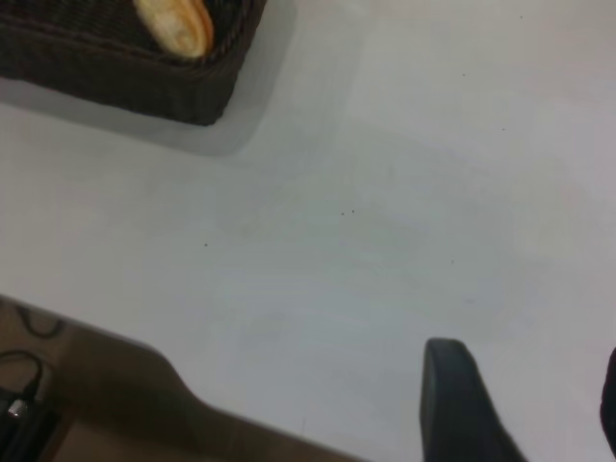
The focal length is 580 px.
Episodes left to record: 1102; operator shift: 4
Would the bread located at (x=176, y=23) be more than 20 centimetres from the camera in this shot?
yes
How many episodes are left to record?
1102 episodes
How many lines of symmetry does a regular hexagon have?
A regular hexagon has six lines of symmetry.
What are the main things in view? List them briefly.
Pale tabletop, dark woven basket, bread-like item, black gripper fingers, dark cable
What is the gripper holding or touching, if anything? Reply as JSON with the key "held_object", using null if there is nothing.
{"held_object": null}
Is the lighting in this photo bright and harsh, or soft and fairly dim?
Soft and fairly dim
